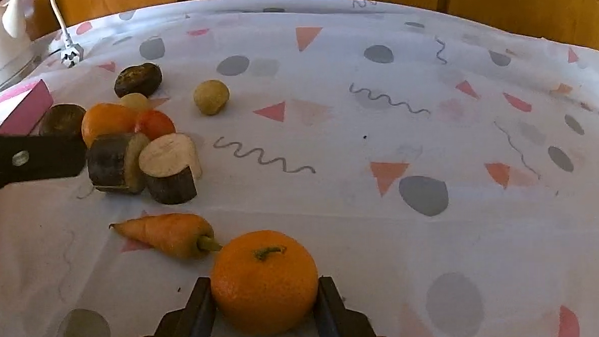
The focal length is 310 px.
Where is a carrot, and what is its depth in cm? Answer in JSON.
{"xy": [176, 234], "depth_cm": 12.9}
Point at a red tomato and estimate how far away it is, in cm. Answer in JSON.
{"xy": [151, 122], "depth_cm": 17.8}
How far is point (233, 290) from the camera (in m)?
0.098
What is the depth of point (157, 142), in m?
0.163
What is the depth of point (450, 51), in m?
0.237
